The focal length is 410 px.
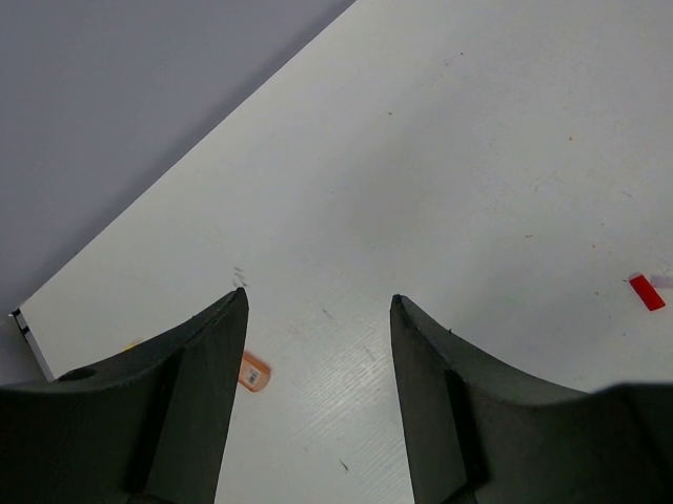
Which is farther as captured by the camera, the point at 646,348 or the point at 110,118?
the point at 110,118

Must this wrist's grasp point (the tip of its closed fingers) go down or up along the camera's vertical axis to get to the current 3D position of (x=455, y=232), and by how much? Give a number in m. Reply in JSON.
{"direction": "up", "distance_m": 0.040}

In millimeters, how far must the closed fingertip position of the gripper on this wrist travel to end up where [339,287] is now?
274

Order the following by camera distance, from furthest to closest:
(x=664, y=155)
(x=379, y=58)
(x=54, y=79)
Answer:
1. (x=379, y=58)
2. (x=664, y=155)
3. (x=54, y=79)

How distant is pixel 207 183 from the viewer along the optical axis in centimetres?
48.7

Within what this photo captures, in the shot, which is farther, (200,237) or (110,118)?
(200,237)

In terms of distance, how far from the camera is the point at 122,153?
441mm

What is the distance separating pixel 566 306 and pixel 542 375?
0.216ft

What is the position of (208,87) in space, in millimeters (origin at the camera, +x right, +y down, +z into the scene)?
(-139, -184, 451)

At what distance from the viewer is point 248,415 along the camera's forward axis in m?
0.414

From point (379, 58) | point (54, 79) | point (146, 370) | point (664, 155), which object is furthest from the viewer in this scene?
point (379, 58)

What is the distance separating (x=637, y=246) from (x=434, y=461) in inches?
14.91

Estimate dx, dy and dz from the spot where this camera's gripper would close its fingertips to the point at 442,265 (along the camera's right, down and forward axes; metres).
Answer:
(0.111, -0.007, 0.253)

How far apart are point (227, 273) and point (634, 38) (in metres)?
0.483

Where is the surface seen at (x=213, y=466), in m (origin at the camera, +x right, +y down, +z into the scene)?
(-0.033, 0.058, 0.112)

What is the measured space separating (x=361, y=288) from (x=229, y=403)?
29.5 centimetres

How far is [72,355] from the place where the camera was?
1.568ft

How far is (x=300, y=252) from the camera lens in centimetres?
44.1

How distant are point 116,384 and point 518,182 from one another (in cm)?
41.0

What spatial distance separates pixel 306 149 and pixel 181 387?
1.335 feet

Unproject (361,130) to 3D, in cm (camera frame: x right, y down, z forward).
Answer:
(2.9, -13.8, 45.6)

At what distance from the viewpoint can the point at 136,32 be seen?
1.174ft

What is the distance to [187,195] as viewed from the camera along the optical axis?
1.609ft

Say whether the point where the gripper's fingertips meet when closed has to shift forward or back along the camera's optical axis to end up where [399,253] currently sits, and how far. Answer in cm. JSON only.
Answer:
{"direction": "forward", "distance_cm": 26.6}

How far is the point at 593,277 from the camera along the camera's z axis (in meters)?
0.368

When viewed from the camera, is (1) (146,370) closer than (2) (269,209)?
Yes

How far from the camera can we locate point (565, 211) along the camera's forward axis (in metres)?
0.386
